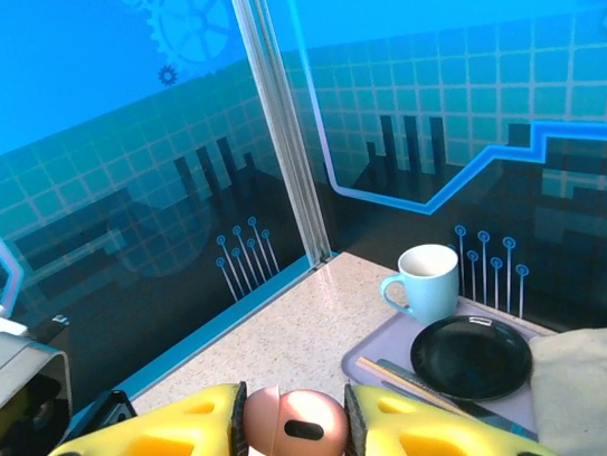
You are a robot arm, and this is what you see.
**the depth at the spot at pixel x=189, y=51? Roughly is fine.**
0.70m

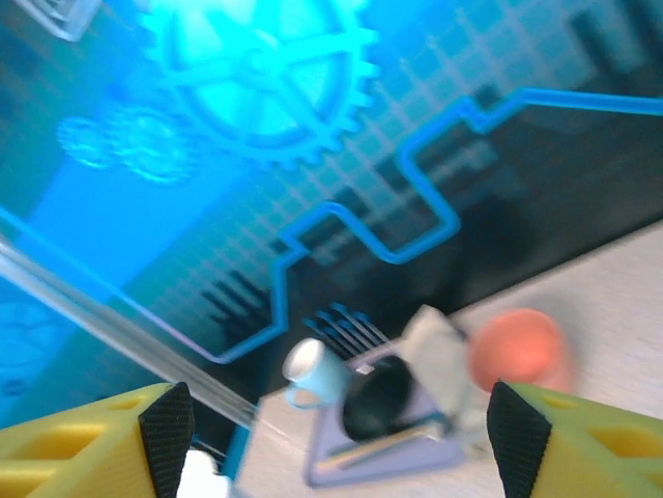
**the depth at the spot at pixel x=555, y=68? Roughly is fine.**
0.44m

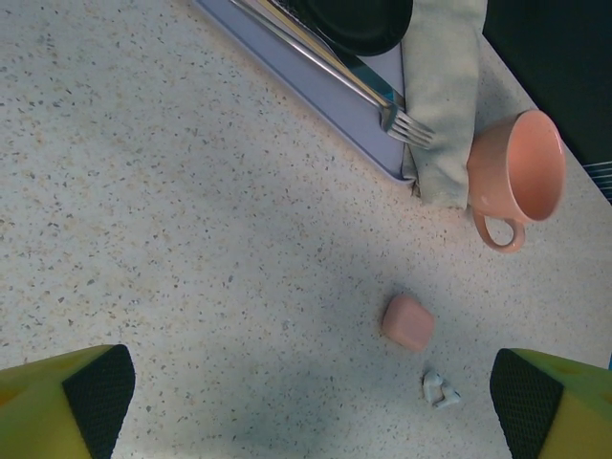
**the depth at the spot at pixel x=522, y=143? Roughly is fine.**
0.42m

